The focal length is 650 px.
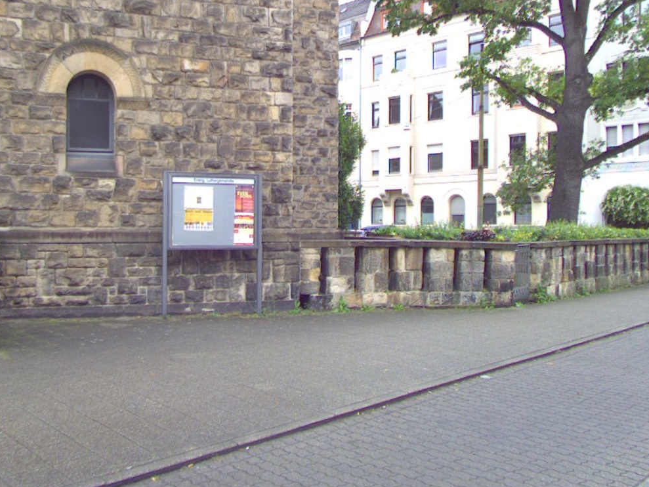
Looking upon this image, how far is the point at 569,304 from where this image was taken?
12121mm

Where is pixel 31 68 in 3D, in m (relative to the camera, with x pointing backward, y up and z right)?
(-8.36, 2.29, -3.99)

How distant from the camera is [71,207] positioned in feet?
28.4

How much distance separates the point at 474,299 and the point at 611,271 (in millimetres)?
5684

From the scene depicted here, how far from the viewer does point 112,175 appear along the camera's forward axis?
8882mm

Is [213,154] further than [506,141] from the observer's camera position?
No

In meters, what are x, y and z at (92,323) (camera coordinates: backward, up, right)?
(-8.09, -1.00, -2.98)

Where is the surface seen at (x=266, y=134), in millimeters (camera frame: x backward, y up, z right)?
(-9856, 1594, -892)

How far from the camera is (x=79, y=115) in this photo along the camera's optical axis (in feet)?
33.6

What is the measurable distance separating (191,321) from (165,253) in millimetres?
1024

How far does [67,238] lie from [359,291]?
14.9 ft

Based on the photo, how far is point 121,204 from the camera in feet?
29.3

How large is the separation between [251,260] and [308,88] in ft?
16.8

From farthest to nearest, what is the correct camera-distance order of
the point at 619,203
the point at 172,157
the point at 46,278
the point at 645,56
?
the point at 619,203 > the point at 645,56 > the point at 172,157 > the point at 46,278

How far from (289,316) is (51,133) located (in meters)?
4.19

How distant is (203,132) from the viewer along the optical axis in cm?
941

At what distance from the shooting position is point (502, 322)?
9719 millimetres

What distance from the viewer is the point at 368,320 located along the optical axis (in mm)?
9334

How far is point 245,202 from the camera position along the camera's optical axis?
940 cm

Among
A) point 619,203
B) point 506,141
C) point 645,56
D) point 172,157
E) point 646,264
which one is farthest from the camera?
point 506,141

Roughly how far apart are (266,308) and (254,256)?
76cm

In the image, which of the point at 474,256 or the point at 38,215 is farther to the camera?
the point at 474,256

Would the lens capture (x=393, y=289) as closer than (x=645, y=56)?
Yes
